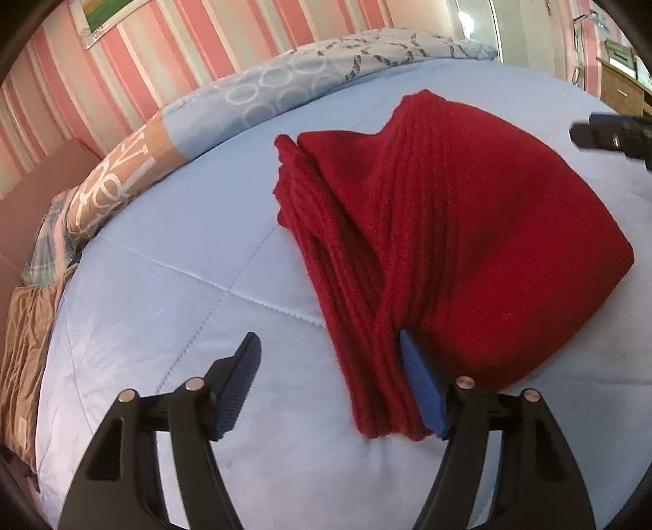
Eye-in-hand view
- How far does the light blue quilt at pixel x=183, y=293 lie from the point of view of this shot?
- 236 millimeters.
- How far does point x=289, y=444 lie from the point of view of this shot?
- 121 millimeters.
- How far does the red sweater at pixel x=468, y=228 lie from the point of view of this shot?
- 113 millimeters.
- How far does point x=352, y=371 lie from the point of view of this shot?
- 115 millimeters.
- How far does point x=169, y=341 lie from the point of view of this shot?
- 198 millimeters.
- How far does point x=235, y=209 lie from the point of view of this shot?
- 312 millimeters.
